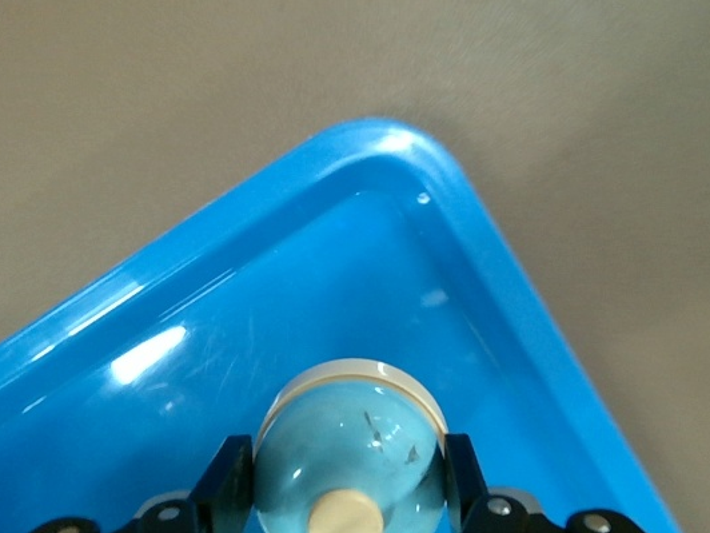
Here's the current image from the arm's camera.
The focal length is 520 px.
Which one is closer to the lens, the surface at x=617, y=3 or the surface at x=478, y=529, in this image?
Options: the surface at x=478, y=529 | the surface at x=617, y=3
the surface at x=478, y=529
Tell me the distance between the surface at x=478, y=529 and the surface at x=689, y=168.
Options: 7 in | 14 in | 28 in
7 in
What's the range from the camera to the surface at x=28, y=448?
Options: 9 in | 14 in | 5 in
9 in
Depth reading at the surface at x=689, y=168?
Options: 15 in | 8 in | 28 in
8 in
